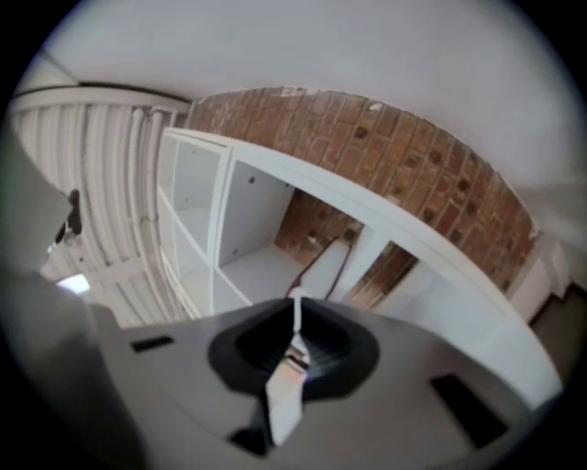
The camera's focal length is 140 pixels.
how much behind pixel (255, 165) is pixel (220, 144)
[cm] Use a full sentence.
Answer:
From the viewpoint, pixel (220, 144) is farther than pixel (255, 165) by approximately 3.0 centimetres.
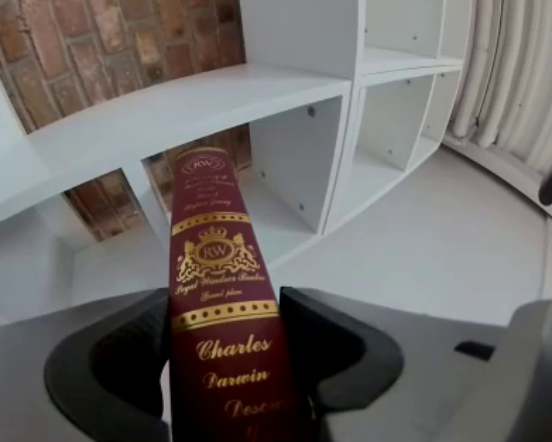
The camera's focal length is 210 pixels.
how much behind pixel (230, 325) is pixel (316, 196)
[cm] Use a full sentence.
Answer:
From the viewpoint, pixel (316, 196) is farther than pixel (230, 325) by approximately 28.0 centimetres.
